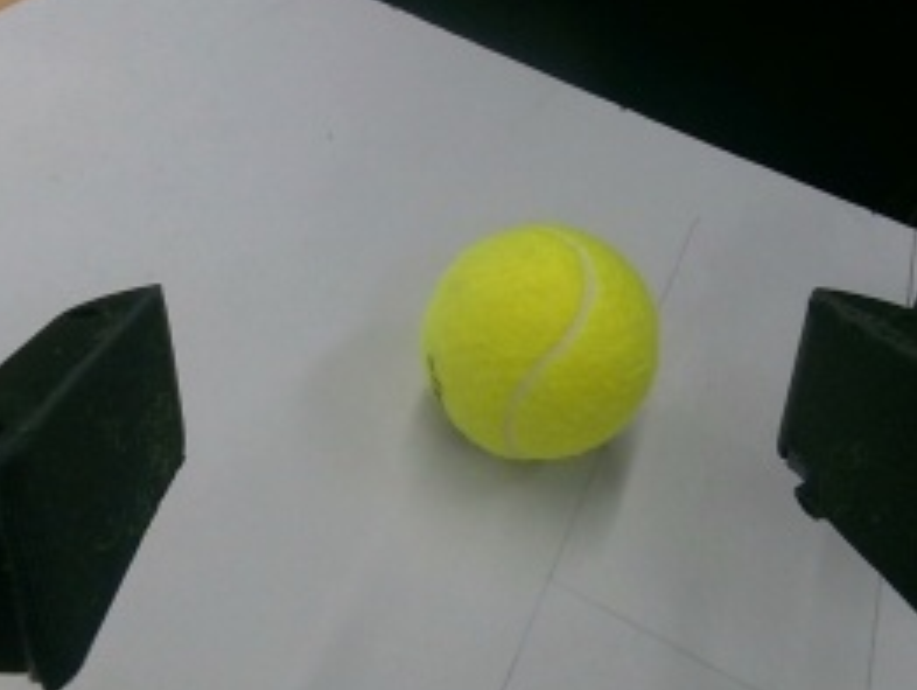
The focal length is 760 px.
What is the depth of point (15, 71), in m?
0.302
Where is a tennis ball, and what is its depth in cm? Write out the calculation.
Location: (540, 316)
Opposite edges: (540, 225), (540, 457)
Size in pixels = 457 - 225 = 232 px
True size ~ 6.1 cm
Distance = focal length * true size / size in pixels = 760 * 6.1 / 232 = 20.0 cm
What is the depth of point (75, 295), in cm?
24.0
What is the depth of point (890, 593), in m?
0.231
